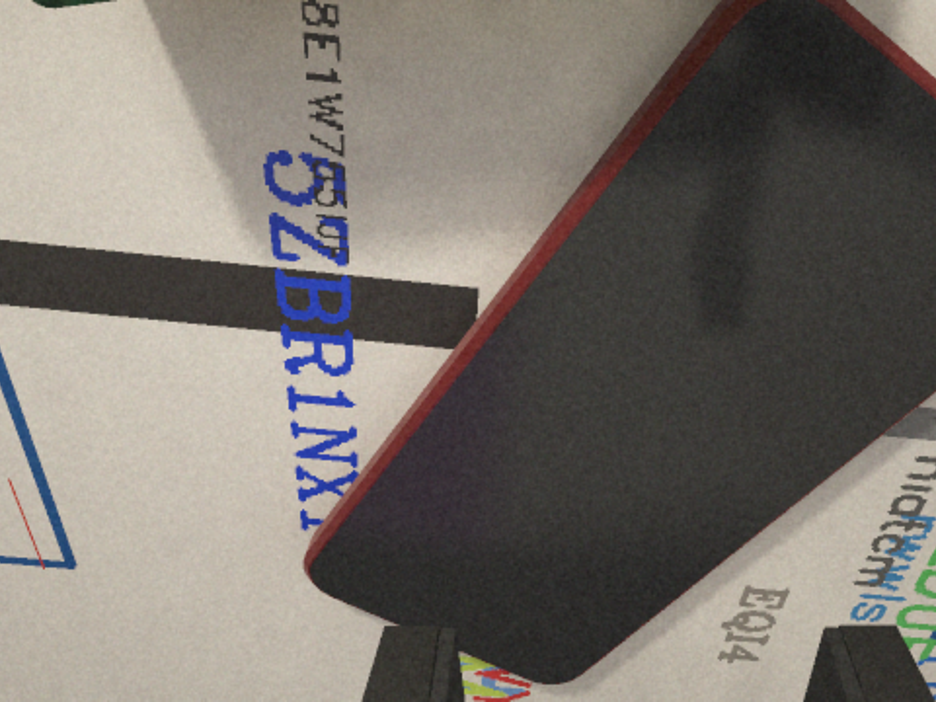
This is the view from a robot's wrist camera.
Query: Would a 22 mm advance of the TCP along its approach vector fall short of the phone at <701, 340>?
(A) Yes (B) No
Result: A
Query: Estimate the straight-line distance from the gripper tips to point <0, 102>.
(A) 269 mm (B) 128 mm (C) 564 mm
Result: B
Query: Tell me how much farther the gripper must advance to line up with point <14, 667>.
(A) 60 mm (B) 20 mm (C) 34 mm
Result: A
Query: How far ahead along the tool axis is point <929, 195> from the TCP?
(A) 48 mm (B) 154 mm (C) 27 mm (D) 86 mm
Result: A
